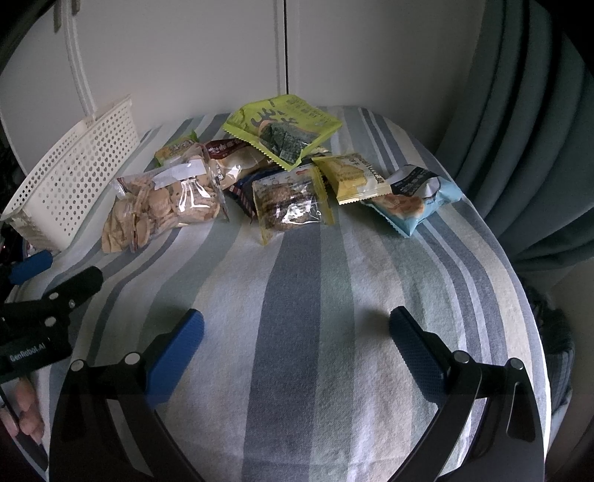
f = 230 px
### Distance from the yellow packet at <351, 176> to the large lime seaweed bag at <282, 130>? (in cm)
Around 8.0 cm.

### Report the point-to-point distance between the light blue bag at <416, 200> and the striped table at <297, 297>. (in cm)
Around 14.0 cm.

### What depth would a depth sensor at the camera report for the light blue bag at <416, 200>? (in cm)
Around 18.5 cm.

